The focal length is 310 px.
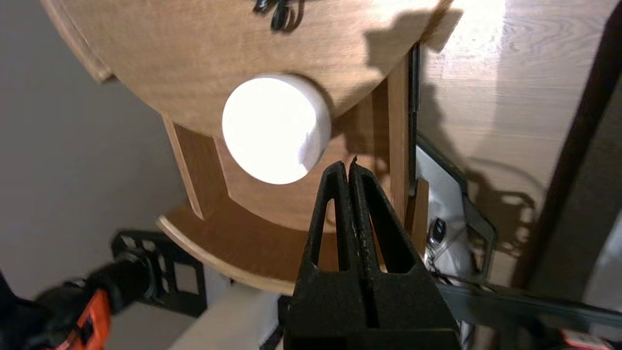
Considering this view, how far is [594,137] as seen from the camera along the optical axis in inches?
23.11

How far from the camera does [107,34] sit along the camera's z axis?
0.30 meters

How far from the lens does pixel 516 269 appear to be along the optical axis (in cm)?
86.3

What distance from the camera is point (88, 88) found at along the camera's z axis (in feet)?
2.55

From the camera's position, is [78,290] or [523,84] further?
[523,84]

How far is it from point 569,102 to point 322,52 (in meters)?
0.71

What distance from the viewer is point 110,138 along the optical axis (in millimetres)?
856

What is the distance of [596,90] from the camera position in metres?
0.65

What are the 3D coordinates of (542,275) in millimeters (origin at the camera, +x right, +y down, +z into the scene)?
(540, 227, 720)

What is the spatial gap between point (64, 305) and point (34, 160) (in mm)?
455

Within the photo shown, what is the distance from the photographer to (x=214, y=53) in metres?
0.27

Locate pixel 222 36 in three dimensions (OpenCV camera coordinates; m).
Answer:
(-0.076, -0.121, 0.264)

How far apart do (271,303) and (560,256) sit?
0.60 m

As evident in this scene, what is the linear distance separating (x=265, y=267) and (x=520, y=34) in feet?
2.32

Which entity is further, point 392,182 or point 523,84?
point 523,84

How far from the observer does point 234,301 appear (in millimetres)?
398

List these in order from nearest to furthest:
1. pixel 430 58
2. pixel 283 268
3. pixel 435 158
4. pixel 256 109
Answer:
pixel 256 109 < pixel 283 268 < pixel 435 158 < pixel 430 58

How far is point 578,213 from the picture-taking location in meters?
0.59

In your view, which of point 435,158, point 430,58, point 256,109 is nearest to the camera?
point 256,109

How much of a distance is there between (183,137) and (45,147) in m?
0.56

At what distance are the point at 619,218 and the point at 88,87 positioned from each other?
1101mm

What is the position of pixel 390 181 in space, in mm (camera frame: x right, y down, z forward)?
(79, 3, 311)

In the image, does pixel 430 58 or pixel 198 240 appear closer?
pixel 198 240
